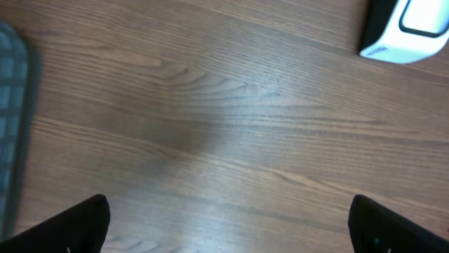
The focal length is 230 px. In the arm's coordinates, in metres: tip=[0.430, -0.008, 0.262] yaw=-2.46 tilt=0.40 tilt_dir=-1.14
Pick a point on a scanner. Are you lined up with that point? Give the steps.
Scanner: pixel (414, 28)
Where the gripper would land: (207, 137)
Offset right in the image ≈ 0.273 m
Offset up in the image ≈ 0.154 m
Image right, in the arm's axes = (cos(yaw), sin(yaw)) = (cos(-2.46), sin(-2.46)) = (-0.777, -0.630)
Image up, in the arm's axes = (-sin(yaw), cos(yaw)) = (0.630, -0.777)
Move = offset right * image right + offset up * image up = 0.273 * (-0.777, -0.630) + 0.154 * (0.630, -0.777) = (-0.115, -0.292) m
New position = tip + move = (0.430, -0.008) + (-0.115, -0.292) = (0.315, -0.300) m
Distance to move = sqrt((-0.115)^2 + (-0.292)^2) = 0.314 m
Lined up (within 0.02 m)? 0.314 >= 0.02, so no
